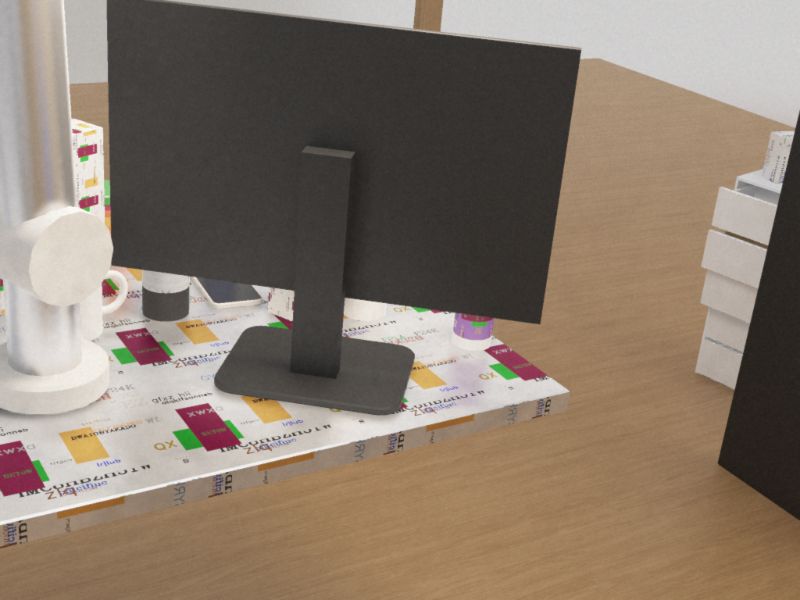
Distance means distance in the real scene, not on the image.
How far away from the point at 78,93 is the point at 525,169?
4.916 meters

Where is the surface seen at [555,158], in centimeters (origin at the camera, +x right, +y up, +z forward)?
(16.8, 15.2, 123.1)

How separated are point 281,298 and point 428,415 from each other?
0.300 m

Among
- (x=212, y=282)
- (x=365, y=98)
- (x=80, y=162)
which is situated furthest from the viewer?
(x=212, y=282)

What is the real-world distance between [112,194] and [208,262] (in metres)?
0.134

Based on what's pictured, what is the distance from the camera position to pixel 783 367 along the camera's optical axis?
2740 millimetres

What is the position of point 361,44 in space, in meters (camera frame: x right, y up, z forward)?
(-0.041, 0.270, 1.212)

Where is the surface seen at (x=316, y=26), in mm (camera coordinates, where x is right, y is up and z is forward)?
(-89, 290, 1211)

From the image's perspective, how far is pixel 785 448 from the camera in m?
2.772

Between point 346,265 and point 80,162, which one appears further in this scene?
point 80,162

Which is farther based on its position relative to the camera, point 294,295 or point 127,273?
point 127,273

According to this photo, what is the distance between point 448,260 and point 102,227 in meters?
0.380

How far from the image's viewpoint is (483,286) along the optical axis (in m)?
1.301

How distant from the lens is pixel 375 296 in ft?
4.348

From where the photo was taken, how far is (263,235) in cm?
131.5

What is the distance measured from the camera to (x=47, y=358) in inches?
48.61

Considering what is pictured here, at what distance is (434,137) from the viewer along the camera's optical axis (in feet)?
4.069

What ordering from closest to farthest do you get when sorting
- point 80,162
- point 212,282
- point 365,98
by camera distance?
point 365,98 → point 80,162 → point 212,282

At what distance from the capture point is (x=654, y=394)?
3.309 metres

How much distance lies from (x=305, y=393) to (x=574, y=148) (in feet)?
14.680

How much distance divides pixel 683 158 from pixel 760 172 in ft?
7.789

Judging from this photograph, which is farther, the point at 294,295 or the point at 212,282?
the point at 212,282

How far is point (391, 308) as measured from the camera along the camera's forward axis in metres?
1.563
